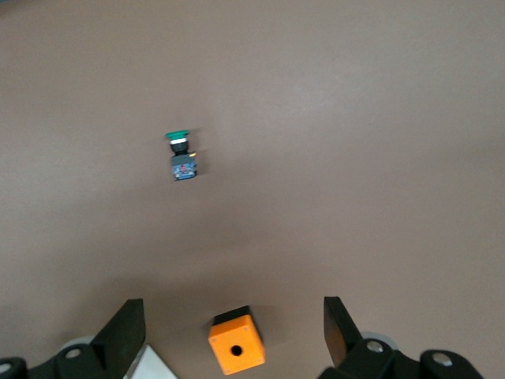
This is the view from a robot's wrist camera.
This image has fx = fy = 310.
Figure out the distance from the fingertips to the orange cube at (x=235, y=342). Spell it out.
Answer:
forty centimetres
